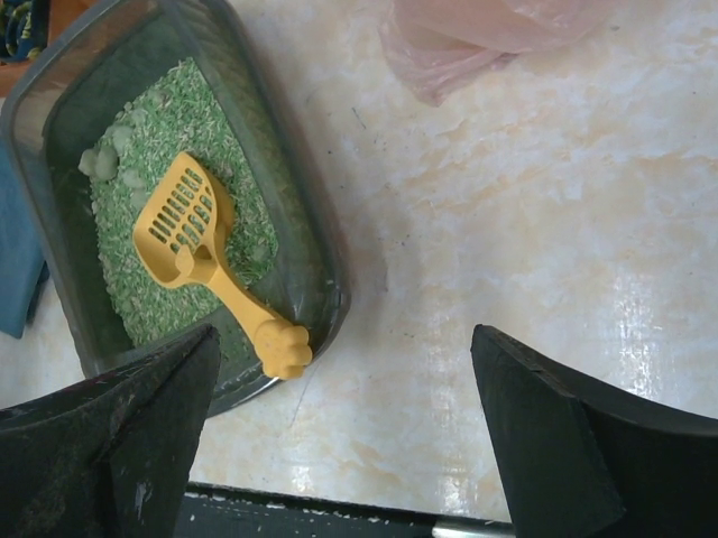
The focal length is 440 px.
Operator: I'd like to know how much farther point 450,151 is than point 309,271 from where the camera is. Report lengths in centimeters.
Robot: Around 5.0cm deeper.
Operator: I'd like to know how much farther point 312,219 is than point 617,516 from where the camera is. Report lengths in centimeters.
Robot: Around 24.5cm deeper.
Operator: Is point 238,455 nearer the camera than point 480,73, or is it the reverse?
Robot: Point 480,73 is nearer the lens.
